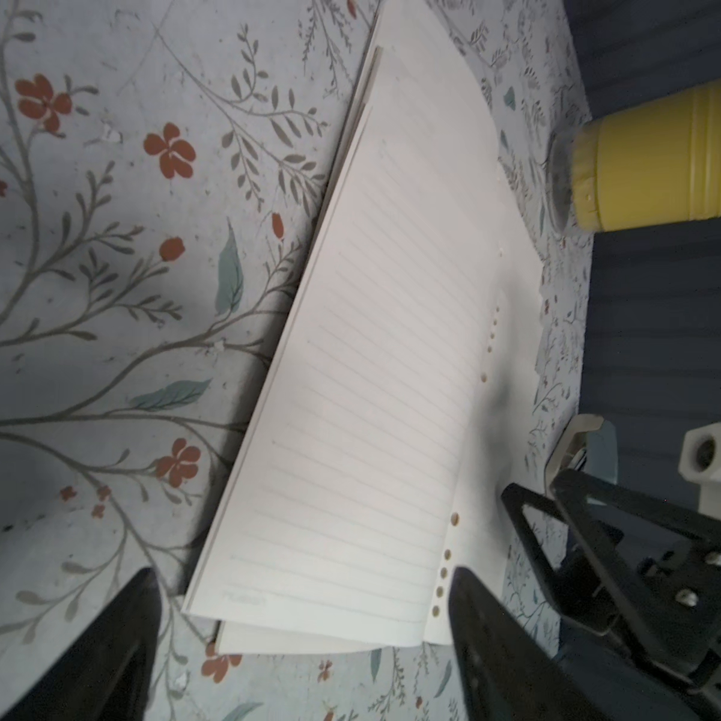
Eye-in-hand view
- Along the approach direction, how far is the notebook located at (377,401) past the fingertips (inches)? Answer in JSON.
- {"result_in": 4.0}
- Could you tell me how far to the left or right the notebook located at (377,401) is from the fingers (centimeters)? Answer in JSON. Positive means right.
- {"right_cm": 3.5}
